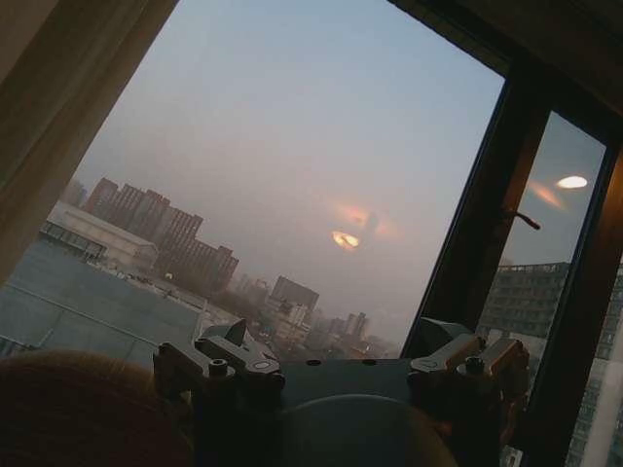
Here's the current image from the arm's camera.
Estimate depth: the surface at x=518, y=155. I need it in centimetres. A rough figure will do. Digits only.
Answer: 136
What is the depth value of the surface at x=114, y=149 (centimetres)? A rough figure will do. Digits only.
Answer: 110
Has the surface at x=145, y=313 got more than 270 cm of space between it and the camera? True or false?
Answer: false
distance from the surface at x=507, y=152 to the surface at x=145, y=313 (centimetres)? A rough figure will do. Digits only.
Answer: 131
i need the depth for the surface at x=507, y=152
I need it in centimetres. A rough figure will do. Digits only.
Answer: 138
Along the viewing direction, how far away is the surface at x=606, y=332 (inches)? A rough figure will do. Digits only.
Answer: 59
